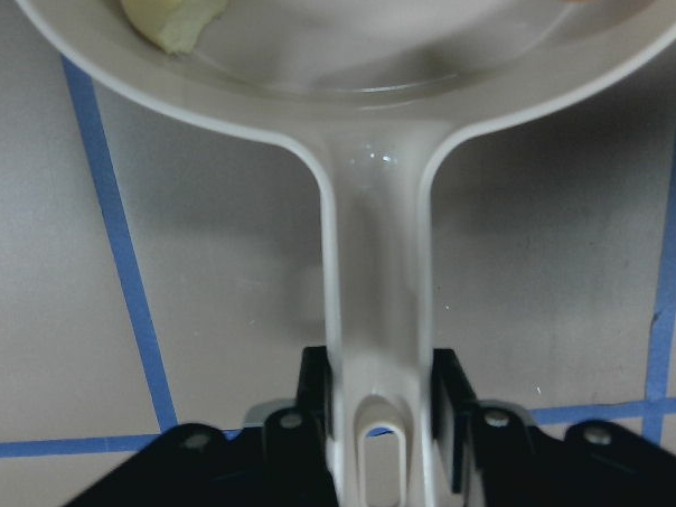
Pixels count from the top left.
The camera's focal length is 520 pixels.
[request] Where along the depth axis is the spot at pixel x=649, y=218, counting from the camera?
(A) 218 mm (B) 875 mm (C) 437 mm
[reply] A
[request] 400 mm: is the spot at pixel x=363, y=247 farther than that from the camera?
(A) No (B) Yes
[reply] A
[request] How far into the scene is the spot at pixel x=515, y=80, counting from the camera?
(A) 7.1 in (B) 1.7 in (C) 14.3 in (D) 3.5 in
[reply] A
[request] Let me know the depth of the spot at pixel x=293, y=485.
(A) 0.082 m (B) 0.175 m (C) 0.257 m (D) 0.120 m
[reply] A
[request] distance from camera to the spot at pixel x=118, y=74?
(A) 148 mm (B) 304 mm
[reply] A
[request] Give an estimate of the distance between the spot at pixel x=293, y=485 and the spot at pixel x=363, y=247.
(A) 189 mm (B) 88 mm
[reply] B
